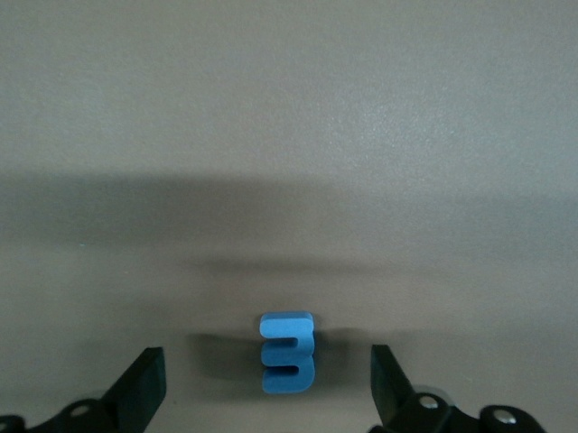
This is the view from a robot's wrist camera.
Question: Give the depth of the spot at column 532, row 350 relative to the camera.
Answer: 16.8 centimetres

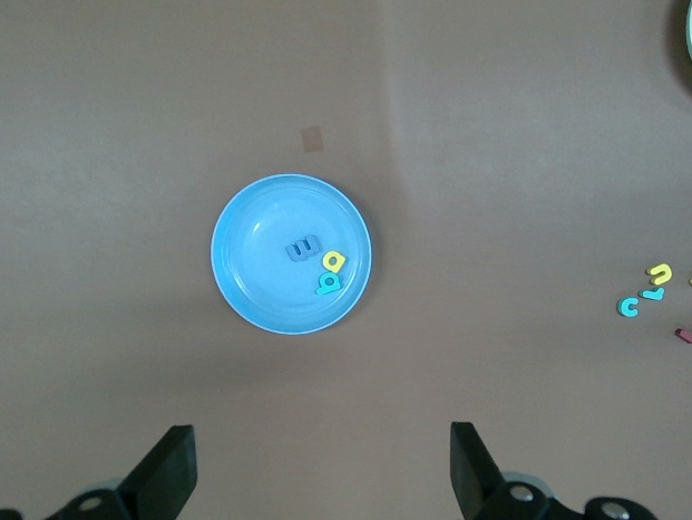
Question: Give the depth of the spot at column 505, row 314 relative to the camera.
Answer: 55.7 centimetres

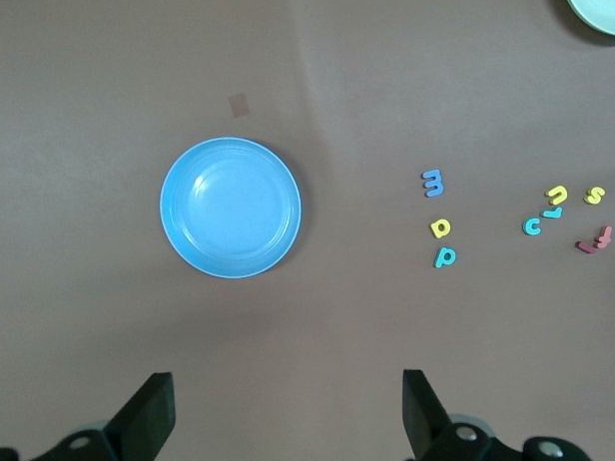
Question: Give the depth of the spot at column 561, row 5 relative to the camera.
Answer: 51.3 centimetres

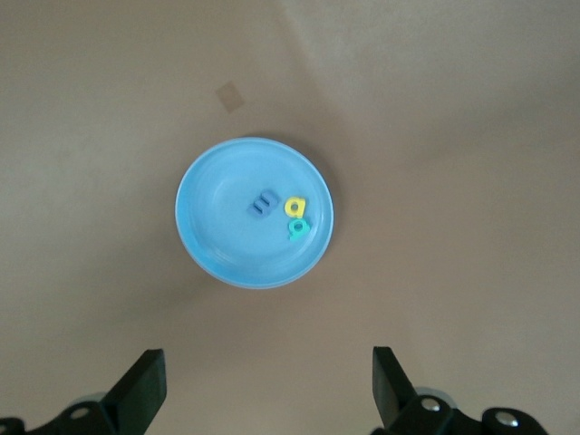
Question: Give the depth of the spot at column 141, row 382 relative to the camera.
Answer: 12.7 centimetres

